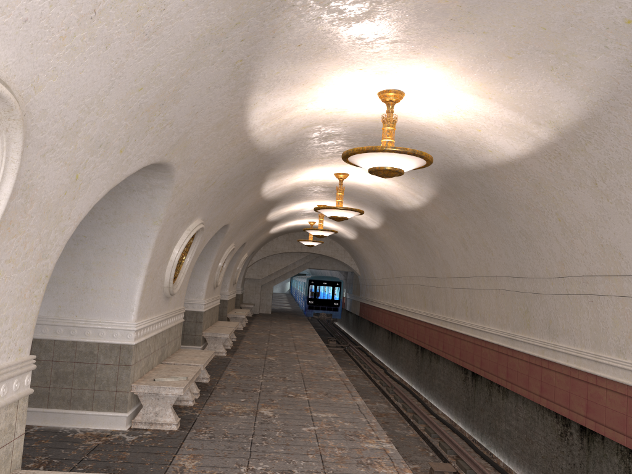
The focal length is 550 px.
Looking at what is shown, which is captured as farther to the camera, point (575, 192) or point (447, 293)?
point (447, 293)

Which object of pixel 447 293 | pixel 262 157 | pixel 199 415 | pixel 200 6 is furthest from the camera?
pixel 447 293

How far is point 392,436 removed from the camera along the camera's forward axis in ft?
36.0

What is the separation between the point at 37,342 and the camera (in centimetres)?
630

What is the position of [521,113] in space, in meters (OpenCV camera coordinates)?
(2.12, -1.27, 5.66)

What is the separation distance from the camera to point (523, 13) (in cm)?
408

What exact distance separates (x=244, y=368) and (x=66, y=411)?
16.4 feet

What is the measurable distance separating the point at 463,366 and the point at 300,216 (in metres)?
8.43

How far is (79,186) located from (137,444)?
337cm

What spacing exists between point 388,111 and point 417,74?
0.64 m

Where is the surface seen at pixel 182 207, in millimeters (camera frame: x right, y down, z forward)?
(-1628, -359, 6698)

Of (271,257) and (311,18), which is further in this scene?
(271,257)

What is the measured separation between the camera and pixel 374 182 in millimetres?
11225

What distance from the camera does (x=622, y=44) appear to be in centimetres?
397

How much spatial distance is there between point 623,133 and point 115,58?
426 centimetres

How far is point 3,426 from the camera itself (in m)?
3.38

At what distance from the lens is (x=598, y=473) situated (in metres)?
6.66

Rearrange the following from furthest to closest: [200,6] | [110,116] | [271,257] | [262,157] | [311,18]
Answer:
[271,257] > [262,157] > [311,18] > [110,116] > [200,6]

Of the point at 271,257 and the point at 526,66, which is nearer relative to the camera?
the point at 526,66

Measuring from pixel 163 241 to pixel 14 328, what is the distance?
3360mm

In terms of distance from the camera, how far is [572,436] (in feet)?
24.0

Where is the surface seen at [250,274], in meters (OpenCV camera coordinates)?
(-3.10, 1.79, 25.81)

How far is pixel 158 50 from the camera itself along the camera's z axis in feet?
10.8
